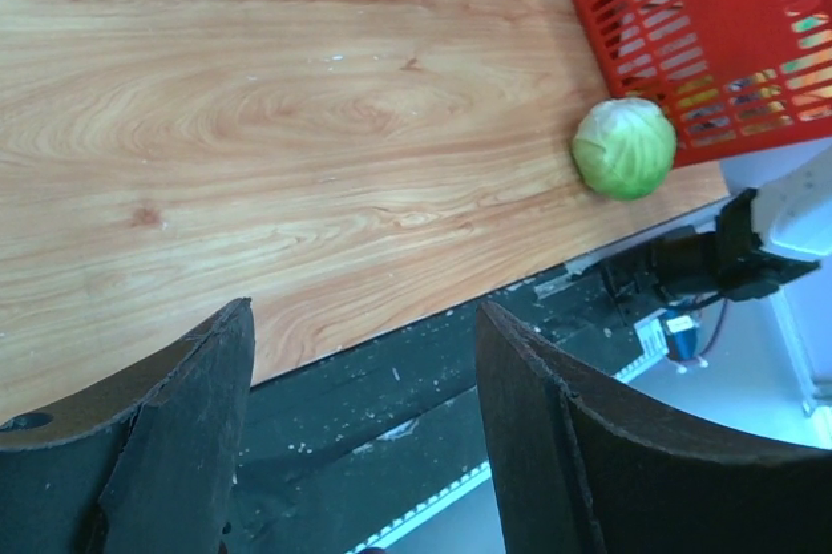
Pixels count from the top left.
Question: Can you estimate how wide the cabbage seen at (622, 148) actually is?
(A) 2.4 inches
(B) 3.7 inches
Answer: B

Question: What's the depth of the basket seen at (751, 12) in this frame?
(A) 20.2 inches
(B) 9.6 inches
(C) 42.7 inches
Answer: A

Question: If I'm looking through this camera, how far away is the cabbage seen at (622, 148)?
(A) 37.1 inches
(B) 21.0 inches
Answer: B

